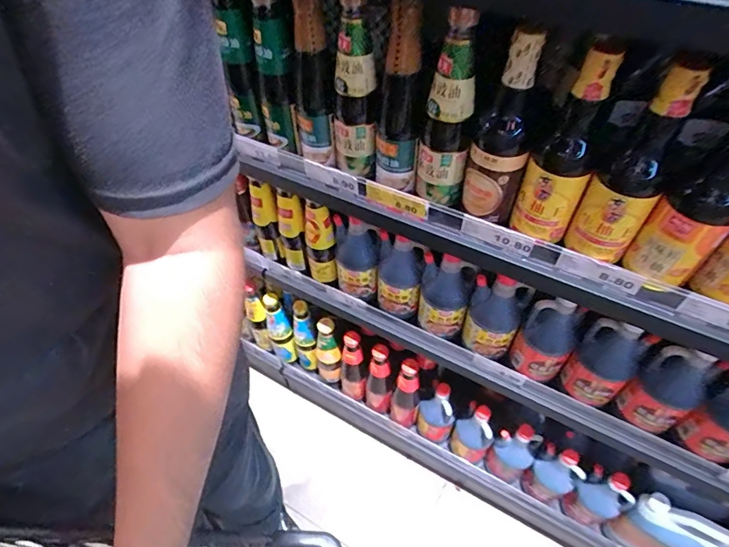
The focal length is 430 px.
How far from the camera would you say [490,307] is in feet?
2.273

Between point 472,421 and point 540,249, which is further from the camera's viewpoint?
point 472,421

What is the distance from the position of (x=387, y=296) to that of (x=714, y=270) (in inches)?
18.39

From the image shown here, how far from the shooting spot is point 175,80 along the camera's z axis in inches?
7.83

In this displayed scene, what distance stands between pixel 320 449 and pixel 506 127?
103.8 centimetres

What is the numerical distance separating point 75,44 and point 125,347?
0.171m

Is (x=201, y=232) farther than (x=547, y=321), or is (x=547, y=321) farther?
(x=547, y=321)

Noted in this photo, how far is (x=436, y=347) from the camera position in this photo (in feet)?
2.633

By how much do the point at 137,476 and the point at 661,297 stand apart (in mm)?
532

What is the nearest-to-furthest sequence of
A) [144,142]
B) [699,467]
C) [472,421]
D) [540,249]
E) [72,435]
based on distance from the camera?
[144,142] < [72,435] < [540,249] < [699,467] < [472,421]

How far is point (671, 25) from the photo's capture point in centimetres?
30.3

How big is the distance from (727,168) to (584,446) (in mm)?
659

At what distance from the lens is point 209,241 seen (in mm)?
249

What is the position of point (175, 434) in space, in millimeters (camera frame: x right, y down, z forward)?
(-115, 97, 260)

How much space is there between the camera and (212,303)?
25.5 centimetres

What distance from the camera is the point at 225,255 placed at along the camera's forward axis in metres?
0.256

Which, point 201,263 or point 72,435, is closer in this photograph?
point 201,263

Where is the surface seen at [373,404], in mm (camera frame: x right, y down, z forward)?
(21, 324, 1063)

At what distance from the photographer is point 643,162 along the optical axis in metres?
0.406

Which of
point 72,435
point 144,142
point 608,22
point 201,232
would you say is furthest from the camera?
point 72,435

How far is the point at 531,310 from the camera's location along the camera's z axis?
0.645m

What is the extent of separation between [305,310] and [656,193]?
2.443 feet

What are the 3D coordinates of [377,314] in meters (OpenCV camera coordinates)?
(0.026, 0.079, 0.831)
